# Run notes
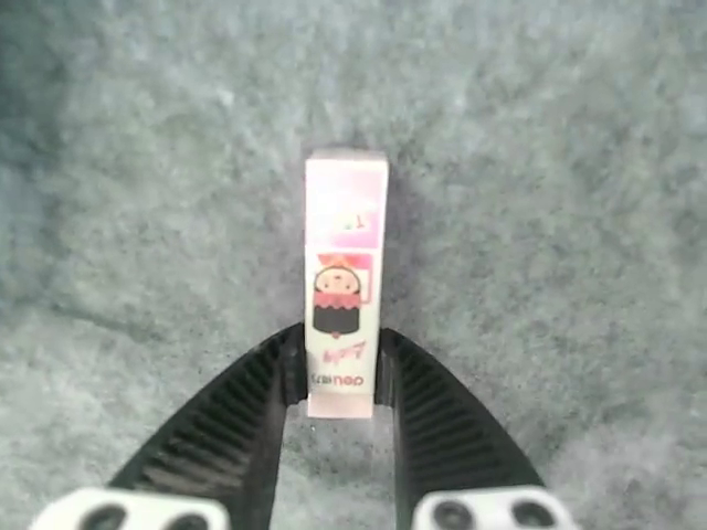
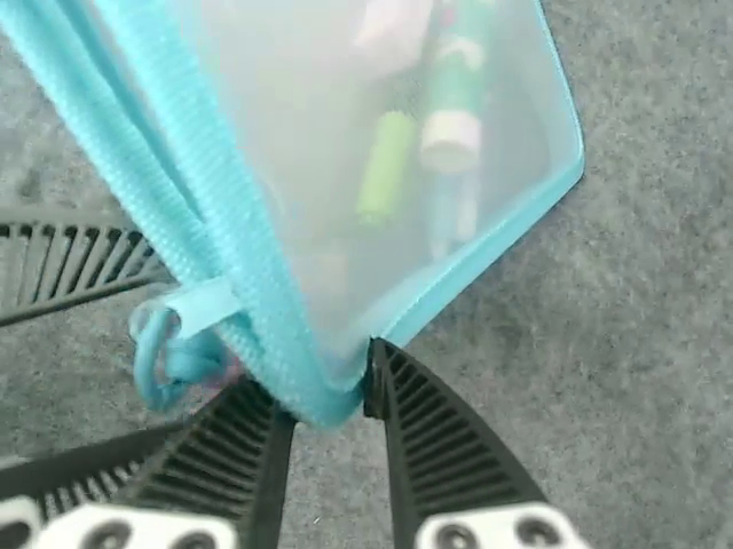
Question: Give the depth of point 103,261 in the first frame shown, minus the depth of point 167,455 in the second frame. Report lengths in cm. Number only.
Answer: 3.2

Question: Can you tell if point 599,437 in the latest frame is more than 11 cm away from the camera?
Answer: yes

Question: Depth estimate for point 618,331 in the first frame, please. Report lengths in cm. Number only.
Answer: 12.6

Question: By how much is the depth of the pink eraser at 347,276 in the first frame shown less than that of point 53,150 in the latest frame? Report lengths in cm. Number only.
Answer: 12.4

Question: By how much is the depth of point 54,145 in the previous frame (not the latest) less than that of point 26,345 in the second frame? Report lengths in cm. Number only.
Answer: 11.9

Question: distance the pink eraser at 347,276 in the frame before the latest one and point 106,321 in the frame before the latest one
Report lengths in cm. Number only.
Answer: 6.5

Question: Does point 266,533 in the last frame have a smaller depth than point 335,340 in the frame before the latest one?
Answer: yes

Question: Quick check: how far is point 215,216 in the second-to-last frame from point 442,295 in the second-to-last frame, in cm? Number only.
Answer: 5.7

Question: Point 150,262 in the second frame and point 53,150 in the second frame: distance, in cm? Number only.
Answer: 14.6

